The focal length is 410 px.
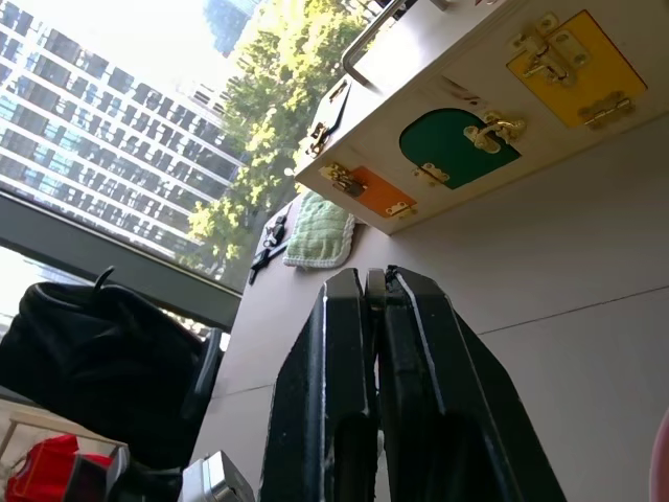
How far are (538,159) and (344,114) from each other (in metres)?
0.155

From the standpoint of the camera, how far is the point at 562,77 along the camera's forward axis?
0.773ft

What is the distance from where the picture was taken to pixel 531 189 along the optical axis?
1.023 feet

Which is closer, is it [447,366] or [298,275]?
[447,366]

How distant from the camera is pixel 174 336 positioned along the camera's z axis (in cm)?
111.7

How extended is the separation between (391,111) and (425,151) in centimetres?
4.7

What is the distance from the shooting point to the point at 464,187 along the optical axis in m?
0.352

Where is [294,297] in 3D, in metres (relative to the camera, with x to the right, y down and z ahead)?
(-0.048, 0.060, 0.612)

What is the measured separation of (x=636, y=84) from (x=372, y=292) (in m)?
0.240

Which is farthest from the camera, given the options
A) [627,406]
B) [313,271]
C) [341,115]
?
[313,271]

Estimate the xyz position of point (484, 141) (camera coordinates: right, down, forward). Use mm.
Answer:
(112, -82, 297)

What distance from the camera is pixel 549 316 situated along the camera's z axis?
0.863 ft

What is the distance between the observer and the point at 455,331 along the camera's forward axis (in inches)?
2.76

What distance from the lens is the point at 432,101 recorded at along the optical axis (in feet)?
0.912

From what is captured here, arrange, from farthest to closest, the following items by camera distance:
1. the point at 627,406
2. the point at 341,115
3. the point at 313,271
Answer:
the point at 313,271
the point at 341,115
the point at 627,406

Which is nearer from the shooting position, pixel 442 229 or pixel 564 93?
pixel 564 93

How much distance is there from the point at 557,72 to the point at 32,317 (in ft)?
3.723

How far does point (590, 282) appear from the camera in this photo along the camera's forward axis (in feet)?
0.815

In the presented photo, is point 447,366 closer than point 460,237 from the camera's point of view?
Yes

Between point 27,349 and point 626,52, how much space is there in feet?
3.877

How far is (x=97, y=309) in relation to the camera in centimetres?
105.1

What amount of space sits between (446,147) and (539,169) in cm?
7.1

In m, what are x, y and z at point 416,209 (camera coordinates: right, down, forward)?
(0.086, -0.045, 0.401)
